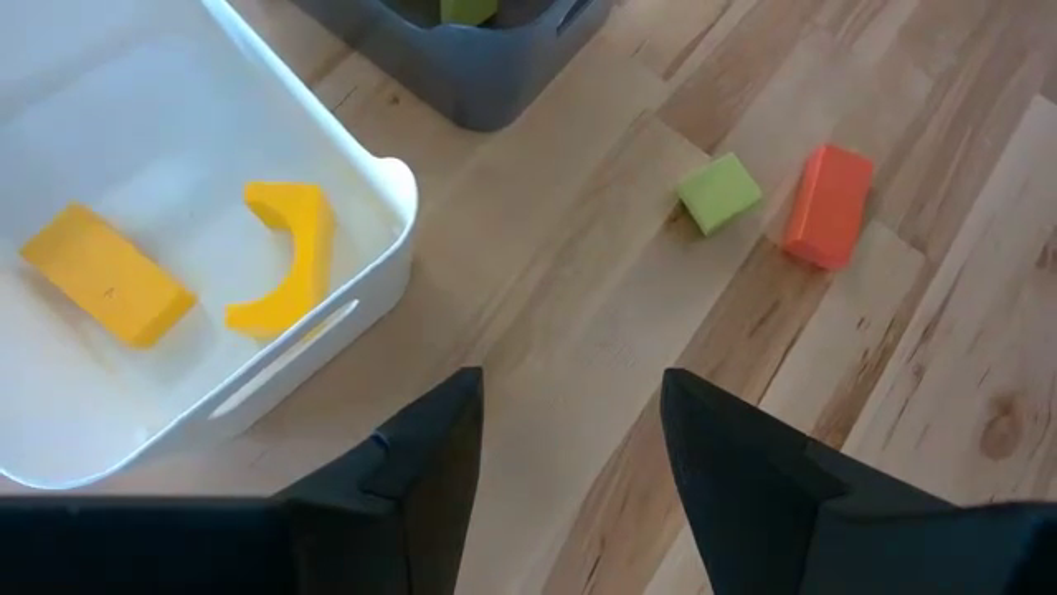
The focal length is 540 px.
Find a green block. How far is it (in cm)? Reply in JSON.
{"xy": [720, 190], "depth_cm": 26.2}
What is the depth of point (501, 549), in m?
0.227
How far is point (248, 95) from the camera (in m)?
0.258
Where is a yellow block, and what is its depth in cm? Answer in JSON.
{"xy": [90, 261], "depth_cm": 21.6}
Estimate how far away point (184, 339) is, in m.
0.228
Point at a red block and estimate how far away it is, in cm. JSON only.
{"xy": [823, 225], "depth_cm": 26.7}
